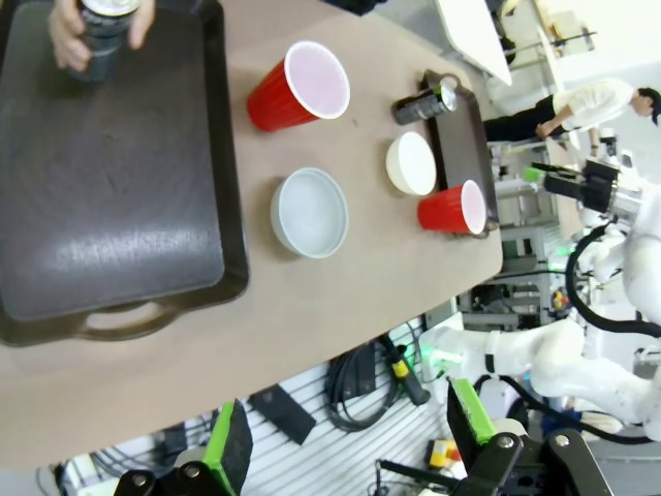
Tell me how far into the scene the point at pixel column 310, row 342 sits, measured from the camera. approx. 544 millimetres
how far between the point at pixel column 310, row 342 and the spot at pixel column 333, row 41 approx. 519 millimetres
Depth reading at the spot at pixel column 333, row 41? approx. 601 millimetres
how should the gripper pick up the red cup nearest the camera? Grip it gently around the sides so the thin-looking wall doesn't get crushed.
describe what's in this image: A tabletop with dark trays, red cups, pale bowls and cans, with a hand holding one can at the top left, a white robot arm on the right and a lab in the background.
which one is more distant the spot at pixel column 482, row 350 or the spot at pixel column 376, row 477 the spot at pixel column 482, row 350
